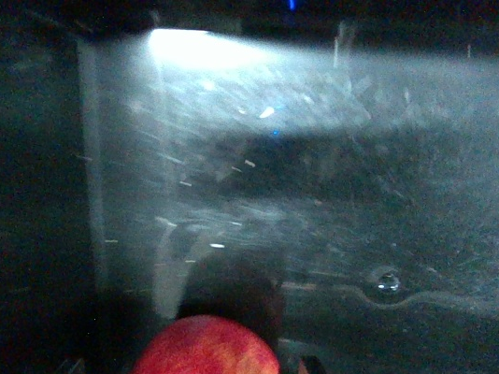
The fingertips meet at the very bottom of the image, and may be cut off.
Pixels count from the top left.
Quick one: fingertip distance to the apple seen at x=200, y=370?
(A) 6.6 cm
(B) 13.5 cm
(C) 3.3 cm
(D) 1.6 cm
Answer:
(D)
